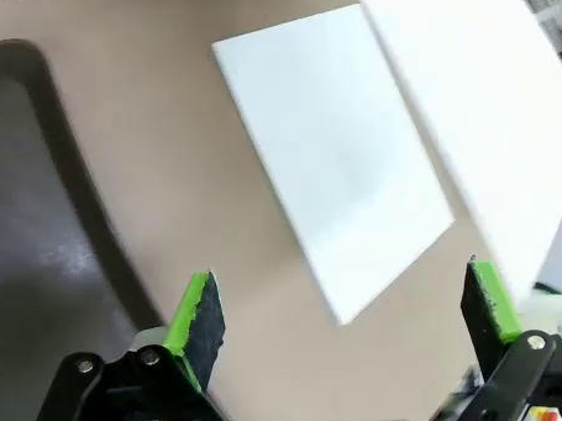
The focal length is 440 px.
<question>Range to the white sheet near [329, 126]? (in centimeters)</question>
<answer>45.8 centimeters.</answer>
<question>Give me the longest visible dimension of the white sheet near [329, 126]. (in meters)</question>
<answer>0.299 meters.</answer>
